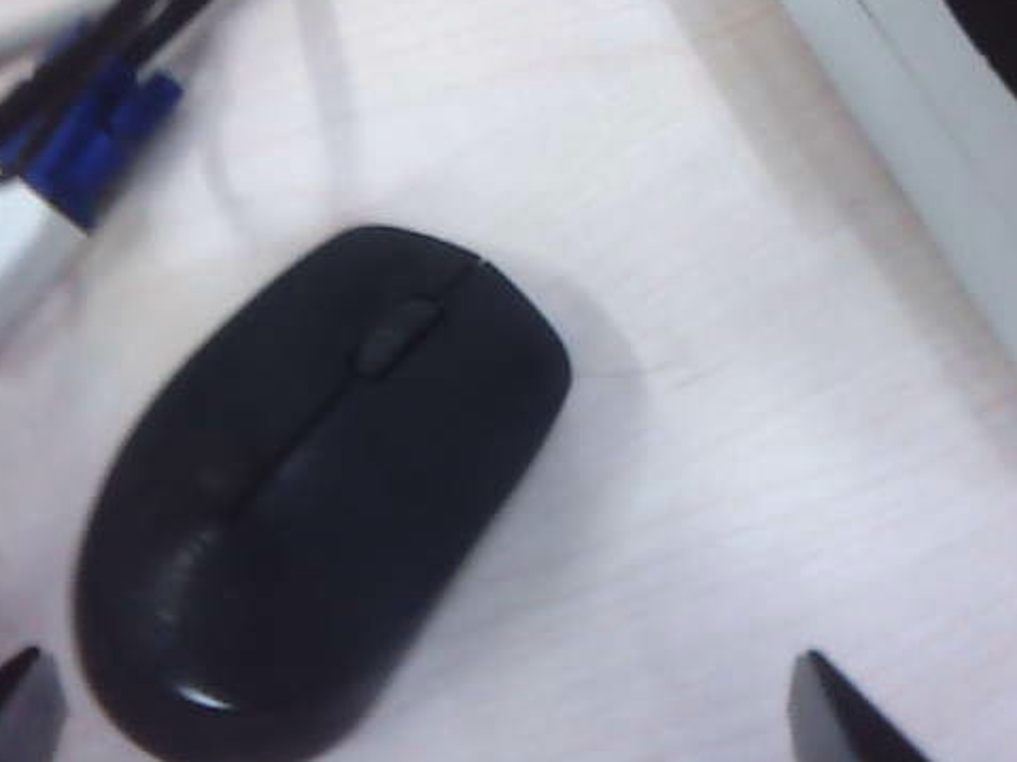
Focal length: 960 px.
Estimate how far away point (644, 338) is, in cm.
18.8
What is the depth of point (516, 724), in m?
0.166
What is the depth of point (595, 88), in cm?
20.9
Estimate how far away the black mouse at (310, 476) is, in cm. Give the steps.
Real size: about 9.6 cm
Edges: (136, 740), (462, 248)
Size in the image = sqrt((462 - 136)^2 + (740 - 248)^2) = 590 px
Depth = focal length * real size / size in the image = 960 * 9.6 / 590 = 15.6 cm
